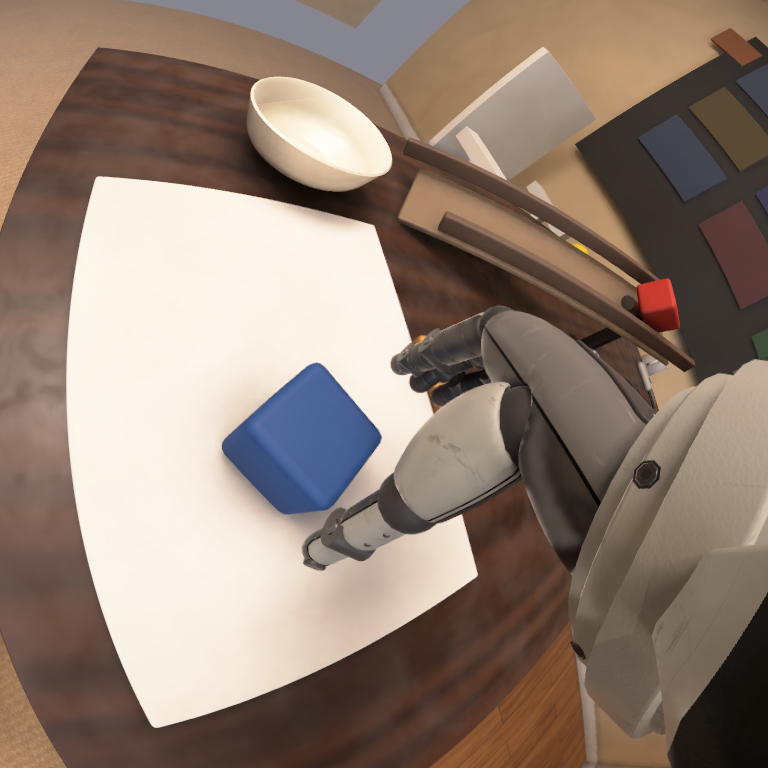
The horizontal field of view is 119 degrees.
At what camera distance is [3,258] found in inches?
4.96

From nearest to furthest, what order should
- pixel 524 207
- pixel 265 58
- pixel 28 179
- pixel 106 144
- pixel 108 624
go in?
pixel 108 624 < pixel 28 179 < pixel 106 144 < pixel 524 207 < pixel 265 58

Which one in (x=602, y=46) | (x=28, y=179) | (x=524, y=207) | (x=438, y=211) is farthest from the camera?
(x=602, y=46)

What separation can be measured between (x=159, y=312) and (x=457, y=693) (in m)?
0.35

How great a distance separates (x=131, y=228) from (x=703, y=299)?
1.78 metres

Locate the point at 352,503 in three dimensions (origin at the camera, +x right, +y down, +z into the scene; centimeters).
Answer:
(-2.0, 7.6, 22.5)

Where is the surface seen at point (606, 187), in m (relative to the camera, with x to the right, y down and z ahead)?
(1.066, -0.941, 1.366)

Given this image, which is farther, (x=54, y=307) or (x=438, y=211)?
(x=438, y=211)

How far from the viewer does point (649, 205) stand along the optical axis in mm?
1225

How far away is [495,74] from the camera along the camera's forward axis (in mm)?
1747

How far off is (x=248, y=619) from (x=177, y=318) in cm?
17.3

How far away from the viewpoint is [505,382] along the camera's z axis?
0.08 meters

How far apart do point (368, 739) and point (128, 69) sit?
2.030 feet

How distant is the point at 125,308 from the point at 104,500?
0.348 ft

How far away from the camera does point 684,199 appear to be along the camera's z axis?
3.550 feet

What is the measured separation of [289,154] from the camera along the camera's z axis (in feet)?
0.81

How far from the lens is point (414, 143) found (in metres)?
0.40

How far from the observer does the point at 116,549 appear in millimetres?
131

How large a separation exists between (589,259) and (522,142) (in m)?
1.28

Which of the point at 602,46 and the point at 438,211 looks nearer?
the point at 438,211

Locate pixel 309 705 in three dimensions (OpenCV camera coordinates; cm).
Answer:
(-4.4, 19.1, 15.7)

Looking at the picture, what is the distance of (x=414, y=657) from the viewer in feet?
0.70
